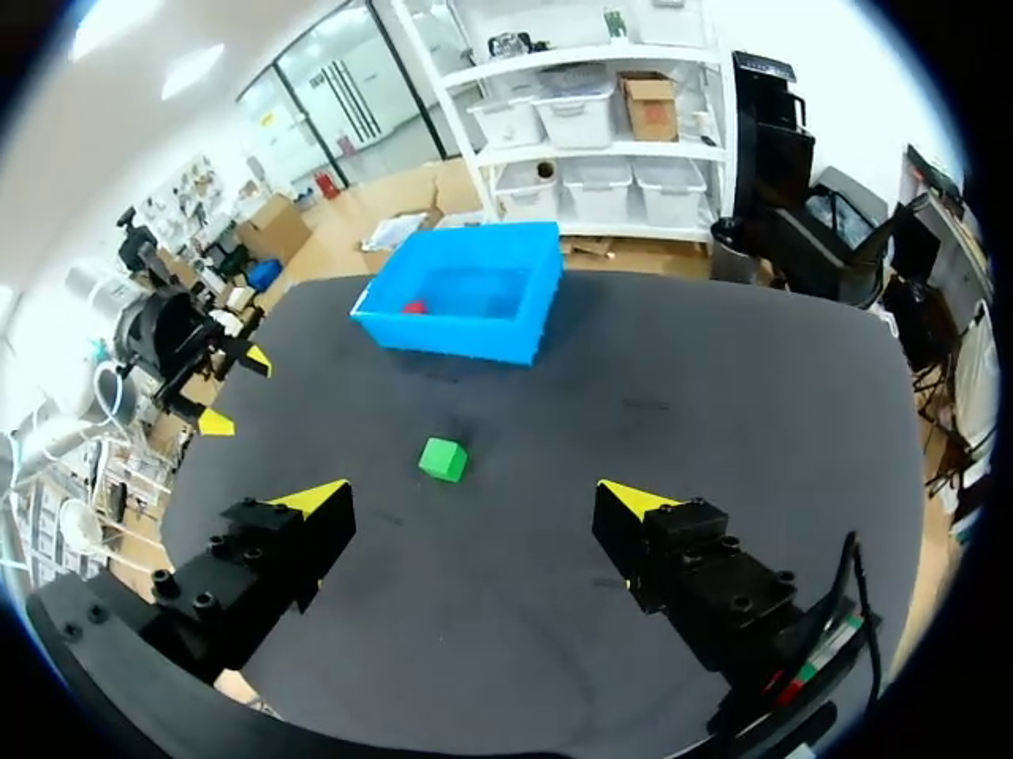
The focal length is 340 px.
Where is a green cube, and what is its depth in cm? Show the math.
Pixel: (445, 459)
Endpoints: (423, 453), (464, 466)
Size in pixels = sqrt((464 - 423)**2 + (466 - 453)**2) = 43 px
Physical size ~ 3.8 cm
Distance from the camera = focal length * physical size / size in pixels = 340 * 3.8 / 43 = 30.0 cm
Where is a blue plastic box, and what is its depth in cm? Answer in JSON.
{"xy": [483, 283], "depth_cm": 44.2}
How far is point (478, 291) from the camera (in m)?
0.437
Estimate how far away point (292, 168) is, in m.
3.312
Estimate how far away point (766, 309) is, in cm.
28.1
